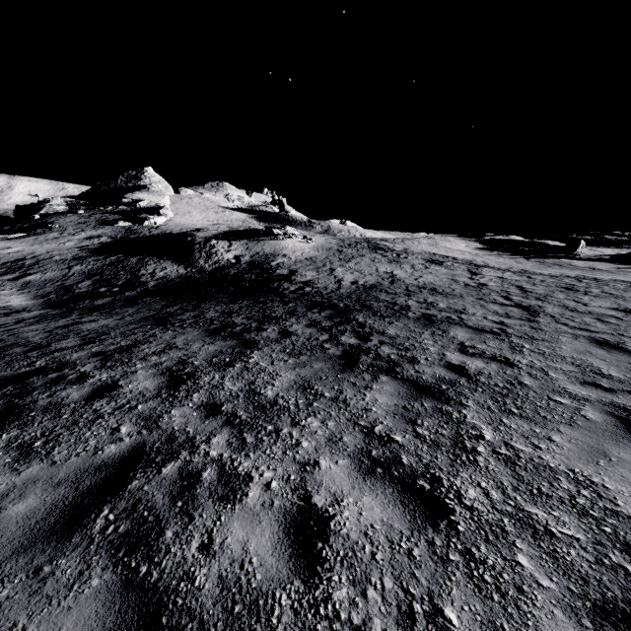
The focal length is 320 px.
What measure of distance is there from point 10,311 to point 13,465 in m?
16.1

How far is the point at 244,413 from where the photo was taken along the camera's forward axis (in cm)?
415

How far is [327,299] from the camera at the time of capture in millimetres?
12914

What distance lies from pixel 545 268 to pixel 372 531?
111ft

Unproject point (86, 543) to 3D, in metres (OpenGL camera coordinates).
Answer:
(-1.69, -1.68, -2.32)

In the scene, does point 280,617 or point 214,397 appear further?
point 214,397

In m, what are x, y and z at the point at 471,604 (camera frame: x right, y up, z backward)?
(0.96, -1.77, -1.93)

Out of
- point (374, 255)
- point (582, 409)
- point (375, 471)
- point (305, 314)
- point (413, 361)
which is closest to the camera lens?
point (375, 471)

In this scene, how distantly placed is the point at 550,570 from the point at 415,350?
451cm

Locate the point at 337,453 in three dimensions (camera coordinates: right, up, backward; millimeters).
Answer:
(235, -1454, -3336)

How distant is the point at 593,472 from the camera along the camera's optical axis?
3072 mm

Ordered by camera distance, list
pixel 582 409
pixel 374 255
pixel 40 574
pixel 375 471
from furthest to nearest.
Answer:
pixel 374 255
pixel 582 409
pixel 375 471
pixel 40 574

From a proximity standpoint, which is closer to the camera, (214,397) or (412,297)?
(214,397)

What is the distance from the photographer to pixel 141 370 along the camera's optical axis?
5.78m

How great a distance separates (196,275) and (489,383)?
21.9 meters

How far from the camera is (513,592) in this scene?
6.57 ft

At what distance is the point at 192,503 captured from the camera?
2.68 m

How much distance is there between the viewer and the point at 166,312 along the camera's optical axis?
11953 mm

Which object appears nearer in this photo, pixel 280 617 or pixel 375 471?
pixel 280 617

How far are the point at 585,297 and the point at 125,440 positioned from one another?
1614 cm

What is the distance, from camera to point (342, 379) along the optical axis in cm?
520

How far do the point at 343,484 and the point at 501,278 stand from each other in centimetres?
1961

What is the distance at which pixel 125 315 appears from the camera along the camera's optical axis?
1162cm
